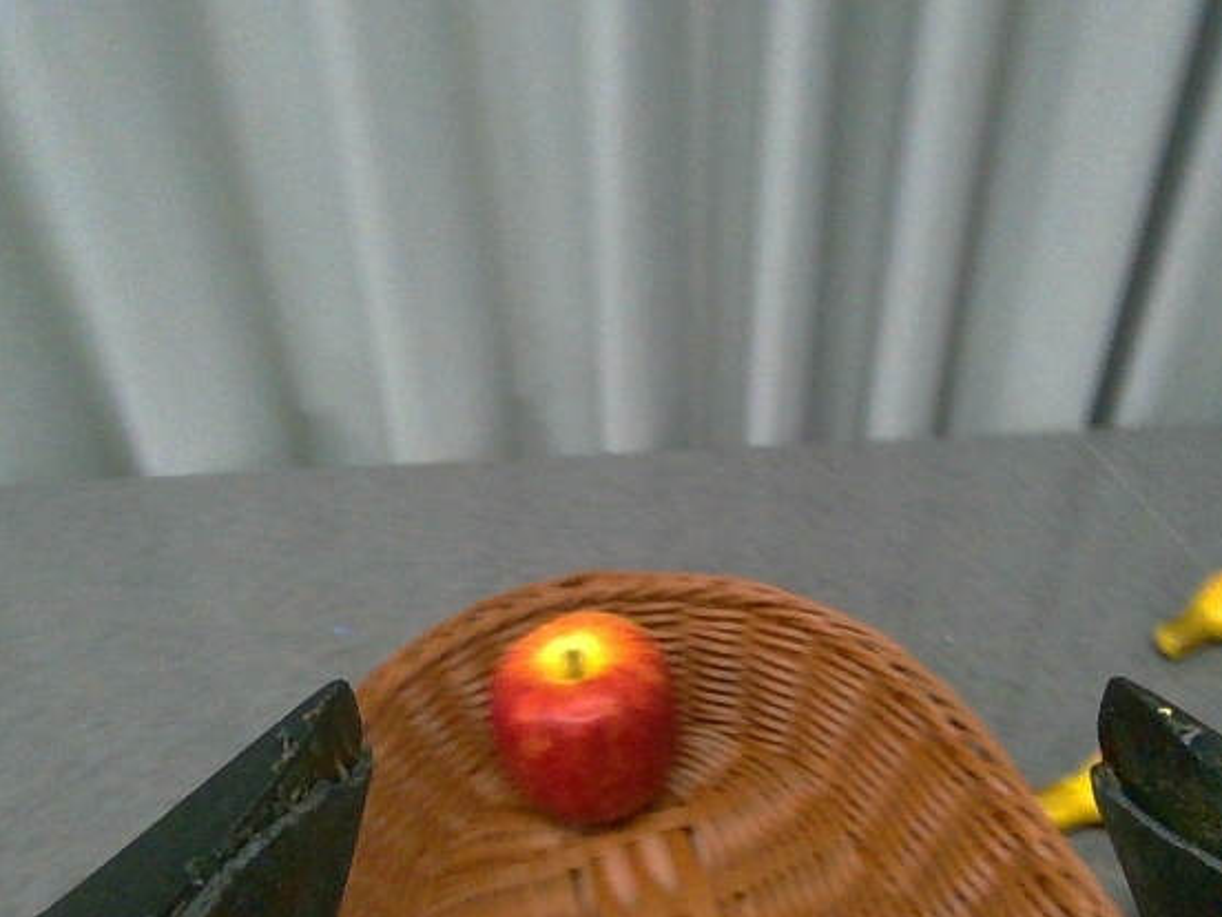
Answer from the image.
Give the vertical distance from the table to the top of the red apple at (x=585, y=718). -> Approximately 8.2 cm.
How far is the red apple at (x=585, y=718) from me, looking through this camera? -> Approximately 29.2 cm.
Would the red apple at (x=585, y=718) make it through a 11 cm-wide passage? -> Yep.
